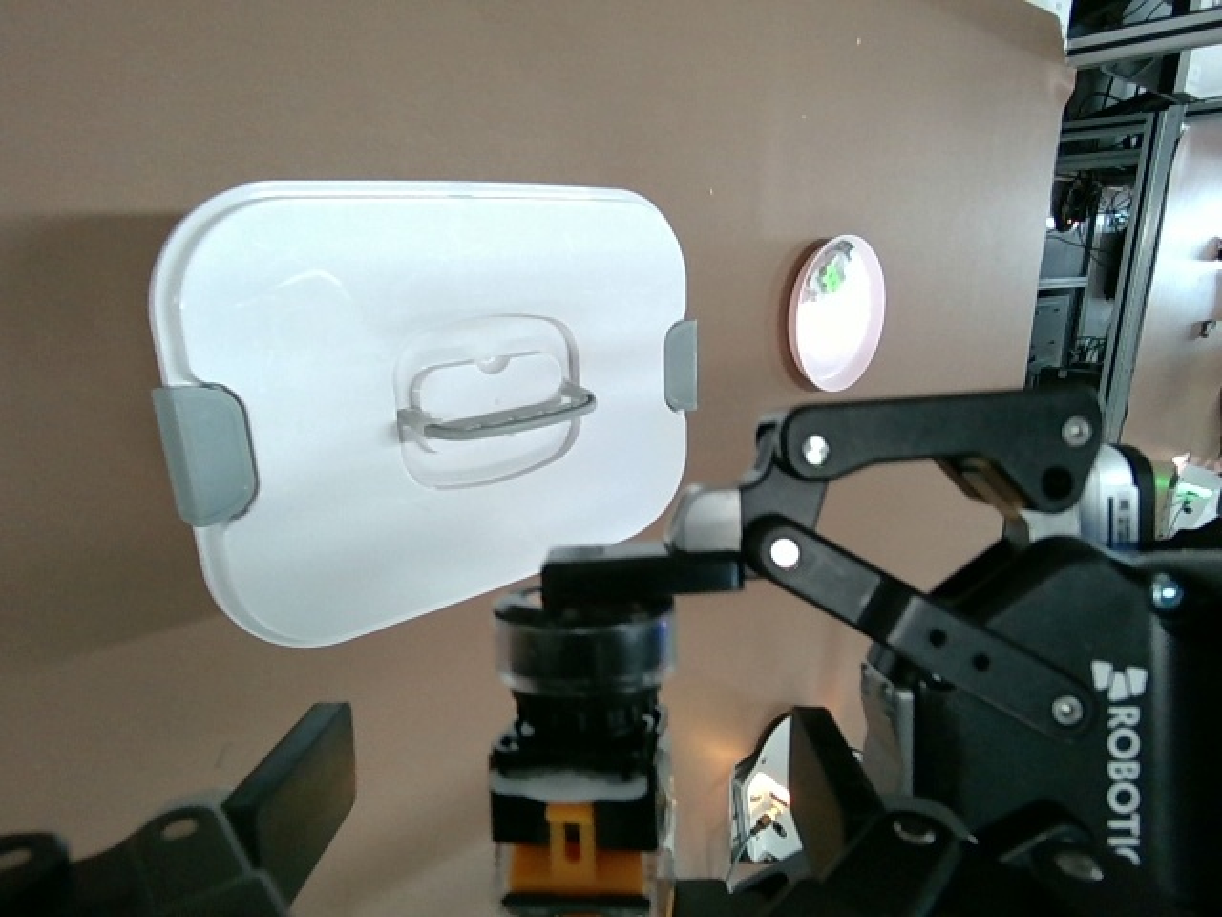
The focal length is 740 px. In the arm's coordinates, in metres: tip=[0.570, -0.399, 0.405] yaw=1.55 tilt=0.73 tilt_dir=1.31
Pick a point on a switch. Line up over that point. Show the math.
Switch: pixel (577, 767)
Spot straight below the gripper: (570, 746)
Error right in the picture ≈ -0.004 m
Error up in the picture ≈ 0.001 m
Picture right, in the arm's axes = (cos(yaw), sin(yaw)) = (cos(1.55), sin(1.55)) = (0.021, 1.000)
Picture up, in the arm's axes = (-sin(yaw), cos(yaw)) = (-1.000, 0.021)
Move = error right × picture right + error up × picture up = -0.004 × (0.021, 1.000) + 0.001 × (-1.000, 0.021) = (-0.001, -0.004) m
Target = tip + move = (0.570, -0.399) + (-0.001, -0.004) = (0.569, -0.403) m
Distance to move = √((-0.001)² + (-0.004)²) = 0.004 m
Lined up before moving (within 0.02 m)? 0.004 < 0.02, so yes
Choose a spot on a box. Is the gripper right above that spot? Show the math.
Box: pixel (384, 308)
Spot straight below the gripper: (570, 746)
Error right in the picture ≈ 0.077 m (measured parallel to the ground, though from here the point appears left of the landing spot)
Error up in the picture ≈ 0.090 m
Picture right, in the arm's axes = (cos(yaw), sin(yaw)) = (cos(1.55), sin(1.55)) = (0.021, 1.000)
Picture up, in the arm's axes = (-sin(yaw), cos(yaw)) = (-1.000, 0.021)
Move = error right × picture right + error up × picture up = 0.077 × (0.021, 1.000) + 0.090 × (-1.000, 0.021) = (-0.088, 0.079) m
Target = tip + move = (0.570, -0.399) + (-0.088, 0.079) = (0.482, -0.320) m
Distance to move = √((-0.088)² + 0.079²) = 0.118 m
Lined up (within 0.02 m)? 0.118 ≥ 0.02, so no
